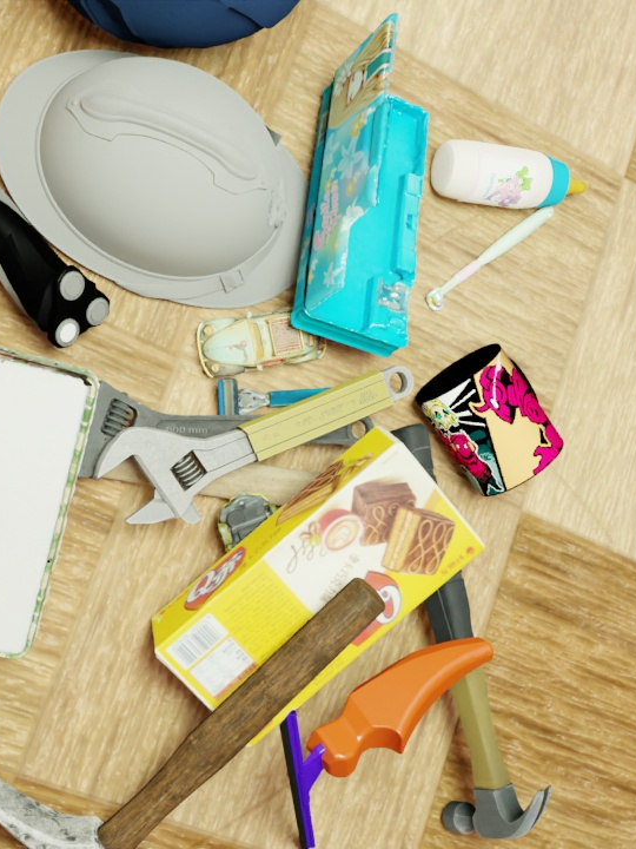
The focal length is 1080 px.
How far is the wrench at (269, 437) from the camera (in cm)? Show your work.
Opposite edges: (95, 465), (412, 390)
Actual size parallel to the image plane ≈ 24.8 cm
Size in the image = √((412 − 95)² + (465 − 390)²) = 326 px
Depth = focal length × actual size ÷ size in the image = 1080 × 24.8 ÷ 326 = 82.2 cm
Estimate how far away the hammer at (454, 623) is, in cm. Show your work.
Opposite edges: (420, 424), (472, 835)
Actual size parallel to the image plane ≈ 33.0 cm
Size in the image = √((472 − 420)² + (835 − 424)²) = 414 px
Depth = focal length × actual size ÷ size in the image = 1080 × 33.0 ÷ 414 = 86.1 cm
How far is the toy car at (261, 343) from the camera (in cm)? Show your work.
Opposite edges: (201, 363), (323, 339)
Actual size parallel to the image plane ≈ 9.8 cm
Size in the image = √((323 − 201)² + (363 − 339)²) = 124 px
Depth = focal length × actual size ÷ size in the image = 1080 × 9.8 ÷ 124 = 85.4 cm
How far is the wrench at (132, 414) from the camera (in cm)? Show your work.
Opposite edges: (102, 382), (263, 416)
Actual size parallel to the image plane ≈ 12.6 cm
Size in the image = √((263 − 102)² + (416 − 382)²) = 165 px
Depth = focal length × actual size ÷ size in the image = 1080 × 12.6 ÷ 165 = 82.5 cm
